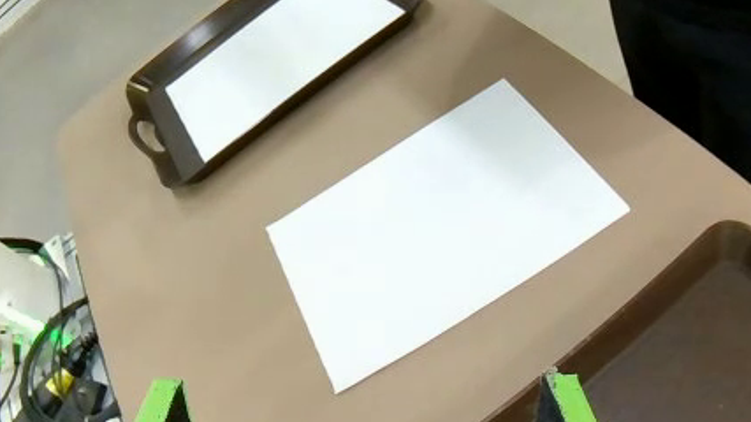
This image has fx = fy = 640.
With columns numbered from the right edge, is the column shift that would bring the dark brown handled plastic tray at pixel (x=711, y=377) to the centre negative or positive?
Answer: positive
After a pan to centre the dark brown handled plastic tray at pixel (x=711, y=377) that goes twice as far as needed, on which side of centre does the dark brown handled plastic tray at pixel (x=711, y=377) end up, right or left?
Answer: left
